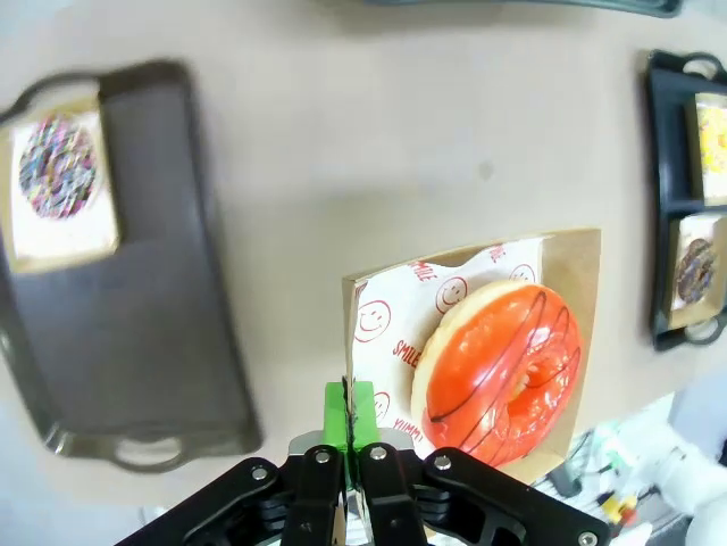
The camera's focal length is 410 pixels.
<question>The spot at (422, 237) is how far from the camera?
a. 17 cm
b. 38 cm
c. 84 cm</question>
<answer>b.</answer>
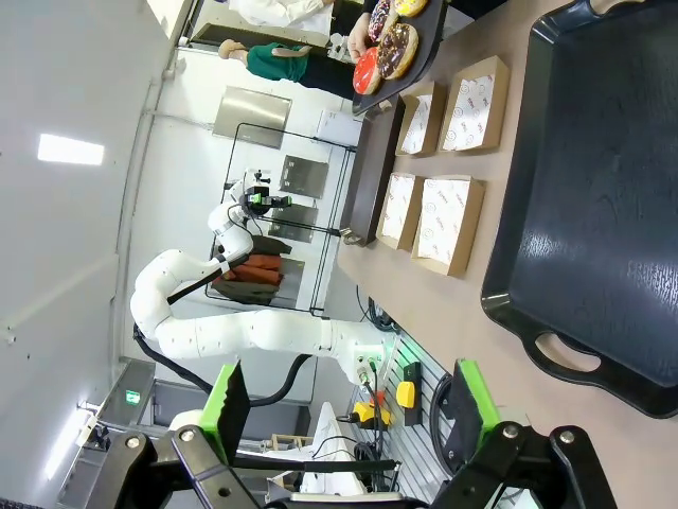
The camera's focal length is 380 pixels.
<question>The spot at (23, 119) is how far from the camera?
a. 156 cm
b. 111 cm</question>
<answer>a.</answer>
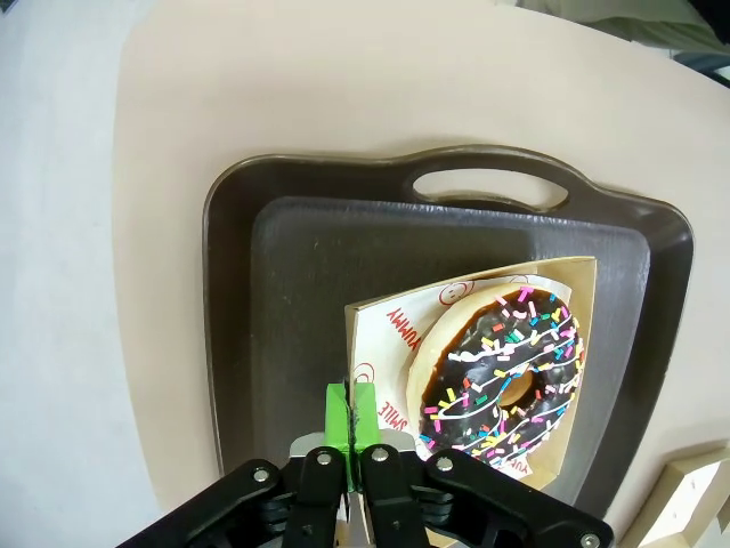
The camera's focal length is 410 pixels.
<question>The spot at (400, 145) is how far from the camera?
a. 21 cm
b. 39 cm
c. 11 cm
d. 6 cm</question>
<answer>a.</answer>
